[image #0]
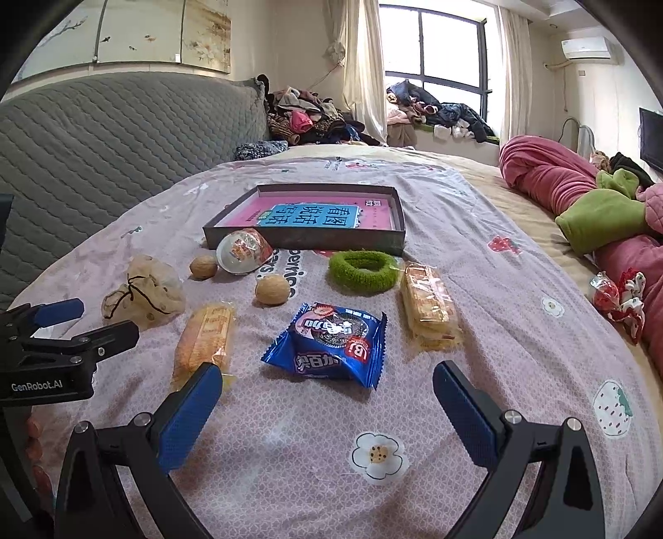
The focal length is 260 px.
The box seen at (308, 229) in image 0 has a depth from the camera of 332 mm.
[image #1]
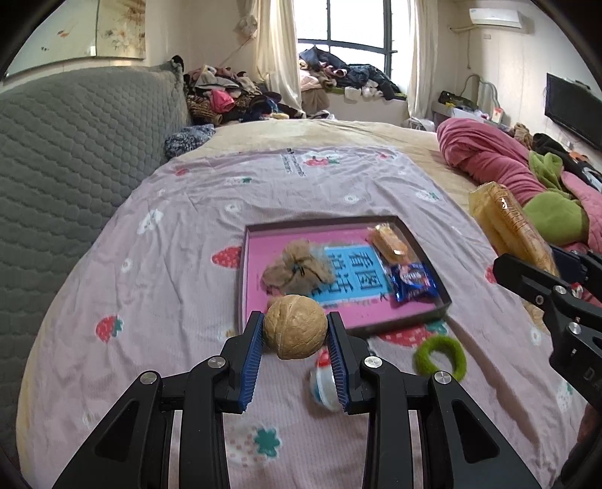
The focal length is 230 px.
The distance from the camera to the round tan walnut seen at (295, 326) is 102 mm.
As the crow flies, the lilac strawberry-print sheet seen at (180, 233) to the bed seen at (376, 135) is 1103 mm.
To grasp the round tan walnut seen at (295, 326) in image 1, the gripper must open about 31 mm.
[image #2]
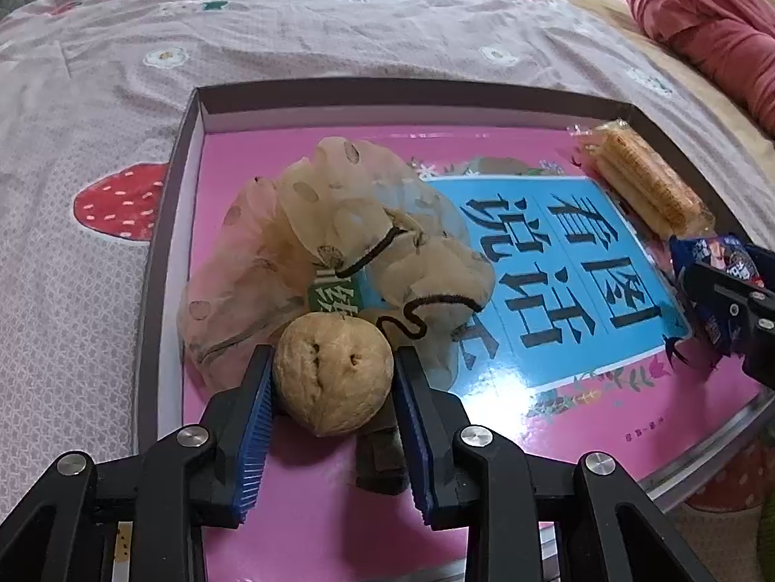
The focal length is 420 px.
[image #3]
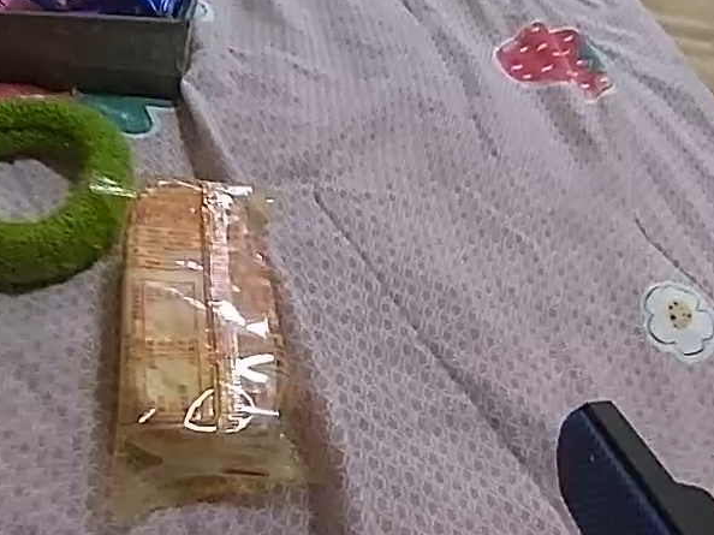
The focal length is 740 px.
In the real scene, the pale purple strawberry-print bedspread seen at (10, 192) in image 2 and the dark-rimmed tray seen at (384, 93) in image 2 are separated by 222 mm, point to point.
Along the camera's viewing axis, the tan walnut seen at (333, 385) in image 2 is 99 mm out.
